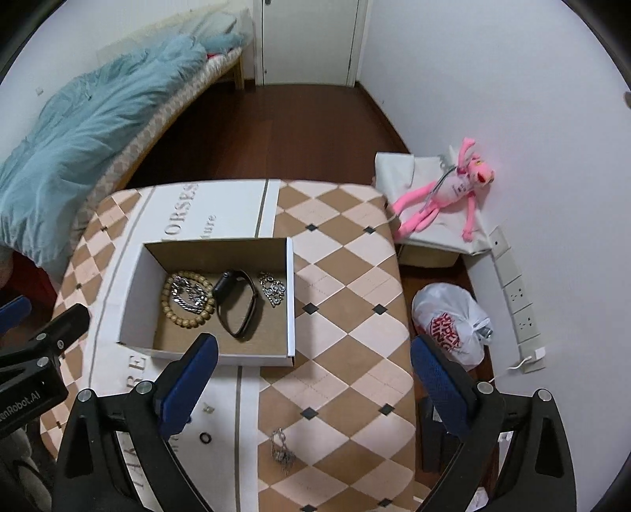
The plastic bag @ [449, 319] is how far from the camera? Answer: I'd say 570 mm.
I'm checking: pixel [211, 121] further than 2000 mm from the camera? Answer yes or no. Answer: No
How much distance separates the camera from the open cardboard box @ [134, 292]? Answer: Roughly 211 mm.
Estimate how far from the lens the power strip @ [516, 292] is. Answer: Close to 511 mm.
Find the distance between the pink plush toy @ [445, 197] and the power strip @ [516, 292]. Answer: Somewhere around 375 mm.
